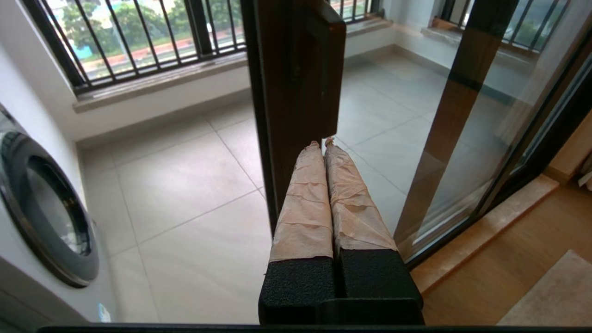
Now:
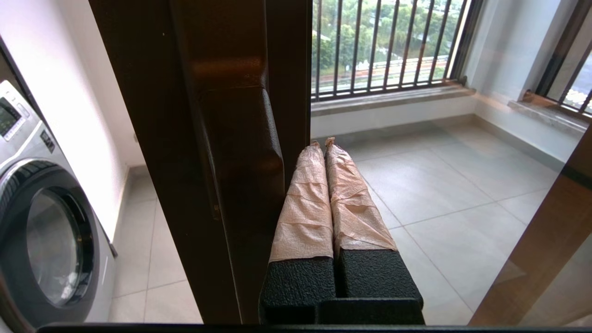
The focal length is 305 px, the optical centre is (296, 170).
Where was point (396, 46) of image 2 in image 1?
out of view
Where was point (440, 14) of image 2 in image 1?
out of view
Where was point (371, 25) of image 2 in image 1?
out of view
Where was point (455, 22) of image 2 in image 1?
out of view
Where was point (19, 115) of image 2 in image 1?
out of view
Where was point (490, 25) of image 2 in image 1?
out of view
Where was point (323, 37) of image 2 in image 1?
out of view
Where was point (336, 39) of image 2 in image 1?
out of view
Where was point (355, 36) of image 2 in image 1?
out of view
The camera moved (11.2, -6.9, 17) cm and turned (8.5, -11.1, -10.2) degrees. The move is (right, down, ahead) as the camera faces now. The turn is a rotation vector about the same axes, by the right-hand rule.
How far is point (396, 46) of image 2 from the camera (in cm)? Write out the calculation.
In image 1: out of view, so can't triangulate
Depth by eye ~ 218.1 cm
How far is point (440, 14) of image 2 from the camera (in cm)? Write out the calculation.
In image 1: out of view, so can't triangulate
Depth by eye ~ 209.2 cm
